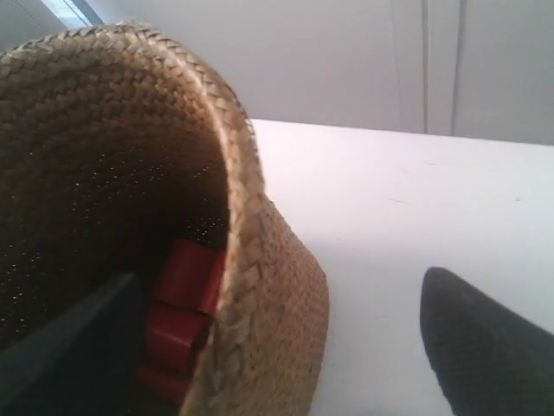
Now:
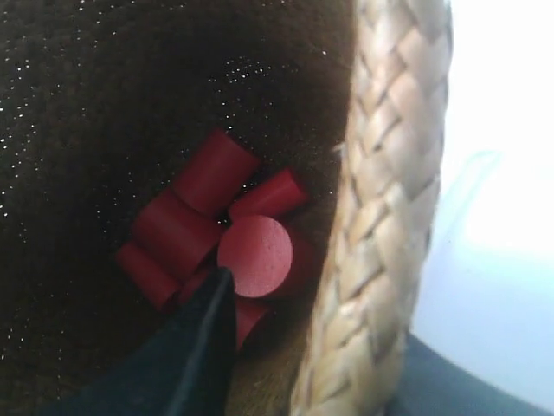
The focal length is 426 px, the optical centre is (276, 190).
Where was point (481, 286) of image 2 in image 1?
out of view
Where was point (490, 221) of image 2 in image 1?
out of view
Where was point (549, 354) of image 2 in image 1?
out of view
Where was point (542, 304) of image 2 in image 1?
out of view
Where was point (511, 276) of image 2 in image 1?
out of view
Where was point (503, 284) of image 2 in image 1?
out of view
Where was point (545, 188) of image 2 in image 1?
out of view
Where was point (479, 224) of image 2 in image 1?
out of view
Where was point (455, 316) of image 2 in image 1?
out of view
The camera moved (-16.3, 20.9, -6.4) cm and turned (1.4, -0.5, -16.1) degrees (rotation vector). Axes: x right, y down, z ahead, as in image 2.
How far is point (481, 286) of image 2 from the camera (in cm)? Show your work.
In image 1: out of view, so can't triangulate
Estimated depth ≈ 30.8 cm
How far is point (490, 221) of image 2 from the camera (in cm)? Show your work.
In image 1: out of view, so can't triangulate
Estimated depth ≈ 33.4 cm
